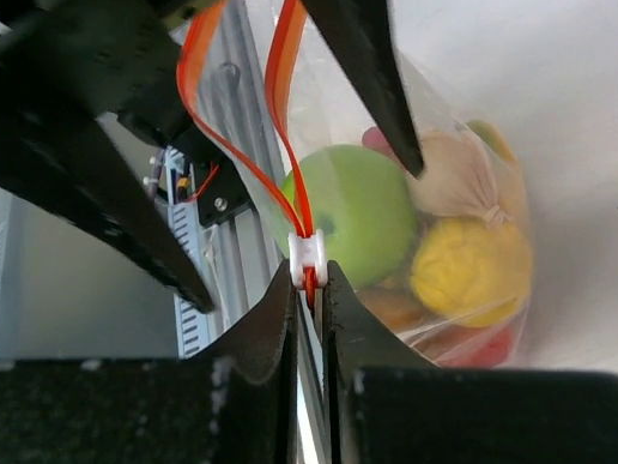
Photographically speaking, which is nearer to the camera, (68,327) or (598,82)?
(598,82)

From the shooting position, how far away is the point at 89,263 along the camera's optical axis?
59.6cm

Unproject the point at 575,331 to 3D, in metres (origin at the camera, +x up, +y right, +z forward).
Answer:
(-0.064, 0.172, 0.297)

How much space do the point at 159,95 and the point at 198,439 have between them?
17.09 inches

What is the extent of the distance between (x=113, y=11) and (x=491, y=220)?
0.20 meters

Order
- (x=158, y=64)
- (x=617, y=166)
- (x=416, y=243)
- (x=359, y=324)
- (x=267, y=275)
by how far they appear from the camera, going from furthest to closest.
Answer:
(x=267, y=275), (x=617, y=166), (x=416, y=243), (x=158, y=64), (x=359, y=324)

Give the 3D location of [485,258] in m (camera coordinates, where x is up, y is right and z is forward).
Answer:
(-0.014, 0.091, 0.240)

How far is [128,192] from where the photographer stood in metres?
0.14

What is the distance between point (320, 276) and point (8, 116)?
0.287 ft

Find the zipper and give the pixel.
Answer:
(282,70)

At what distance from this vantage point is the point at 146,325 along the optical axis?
50.1 centimetres

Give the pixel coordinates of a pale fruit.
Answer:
[458,179]

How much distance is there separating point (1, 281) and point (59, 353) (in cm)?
21.6

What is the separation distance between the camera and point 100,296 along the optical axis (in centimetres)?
55.9

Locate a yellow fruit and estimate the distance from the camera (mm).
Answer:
(470,266), 239 mm

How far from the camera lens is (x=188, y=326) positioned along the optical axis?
0.47 m

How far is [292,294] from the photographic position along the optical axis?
0.397 feet

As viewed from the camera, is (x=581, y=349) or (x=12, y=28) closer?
(x=12, y=28)

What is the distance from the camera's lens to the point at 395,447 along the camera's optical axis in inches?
1.30

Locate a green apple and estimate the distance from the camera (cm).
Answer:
(350, 215), 24.5 cm

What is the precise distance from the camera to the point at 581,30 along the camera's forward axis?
0.37 m
